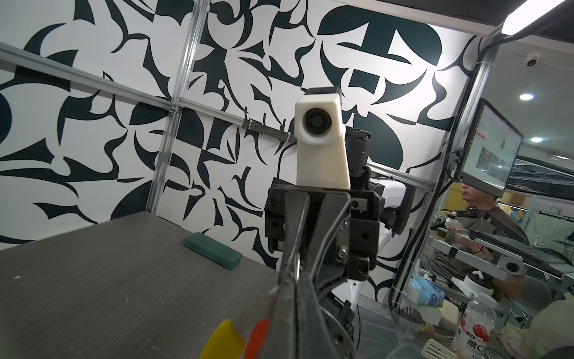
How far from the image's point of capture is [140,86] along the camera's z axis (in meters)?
0.678

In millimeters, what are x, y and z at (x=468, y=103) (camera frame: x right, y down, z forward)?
(555, -204, 641)

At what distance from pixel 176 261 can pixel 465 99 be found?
1.028m

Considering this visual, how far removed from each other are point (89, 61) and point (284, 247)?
0.750 metres

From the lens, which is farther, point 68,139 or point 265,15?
point 265,15

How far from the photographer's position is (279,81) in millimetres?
767

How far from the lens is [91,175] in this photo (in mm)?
618

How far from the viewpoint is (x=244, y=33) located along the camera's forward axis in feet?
2.567

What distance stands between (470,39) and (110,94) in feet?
3.780

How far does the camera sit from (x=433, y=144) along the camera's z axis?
2.269 feet

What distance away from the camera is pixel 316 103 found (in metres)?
0.137

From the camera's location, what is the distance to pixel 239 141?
80.1 centimetres

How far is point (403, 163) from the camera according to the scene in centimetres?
70.9

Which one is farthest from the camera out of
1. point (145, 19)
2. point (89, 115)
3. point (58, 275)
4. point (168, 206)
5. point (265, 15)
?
point (168, 206)

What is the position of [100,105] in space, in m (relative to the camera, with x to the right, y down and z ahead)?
(-0.569, -0.182, 0.587)

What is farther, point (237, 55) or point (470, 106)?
point (237, 55)

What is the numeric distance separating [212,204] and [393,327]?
29.94 inches
